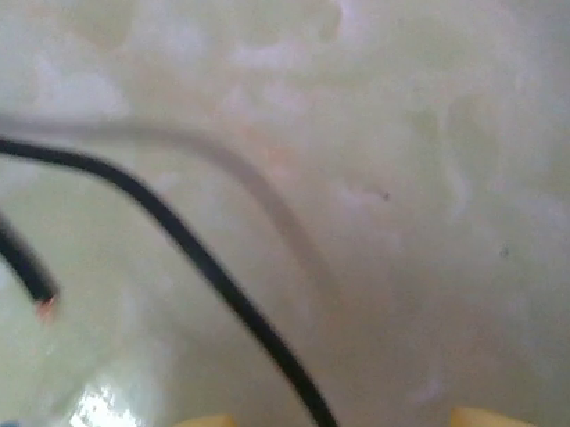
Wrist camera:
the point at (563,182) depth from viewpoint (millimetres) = 91
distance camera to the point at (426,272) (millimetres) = 93
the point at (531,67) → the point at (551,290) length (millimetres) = 40
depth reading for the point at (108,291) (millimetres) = 99
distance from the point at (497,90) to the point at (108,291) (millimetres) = 78
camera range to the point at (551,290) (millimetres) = 91
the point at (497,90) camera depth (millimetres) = 93
